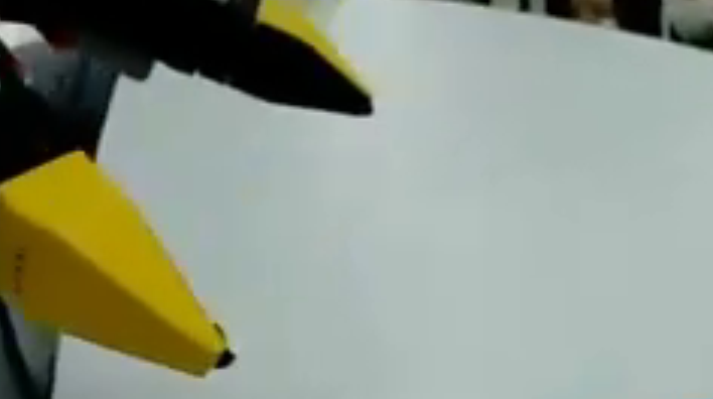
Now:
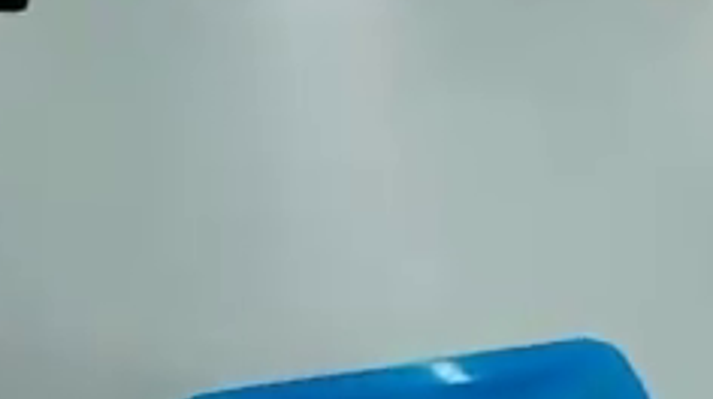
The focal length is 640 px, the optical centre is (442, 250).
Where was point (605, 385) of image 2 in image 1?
out of view
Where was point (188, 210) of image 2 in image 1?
[397, 289]
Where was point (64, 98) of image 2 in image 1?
[250, 174]
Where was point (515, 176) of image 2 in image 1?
[639, 266]
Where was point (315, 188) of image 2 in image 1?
[494, 274]
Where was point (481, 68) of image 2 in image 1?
[595, 165]
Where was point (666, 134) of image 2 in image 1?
out of view
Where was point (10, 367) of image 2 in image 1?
out of view
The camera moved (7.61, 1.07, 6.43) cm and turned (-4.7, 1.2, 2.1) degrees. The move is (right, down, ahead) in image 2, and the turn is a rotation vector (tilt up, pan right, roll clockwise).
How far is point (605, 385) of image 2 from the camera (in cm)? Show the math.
In image 1: out of view, so can't triangulate
Estimated depth ≈ 17.0 cm
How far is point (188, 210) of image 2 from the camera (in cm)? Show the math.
In image 1: (397, 289)
Lens distortion: too large to triangulate
Estimated depth ≈ 24.9 cm
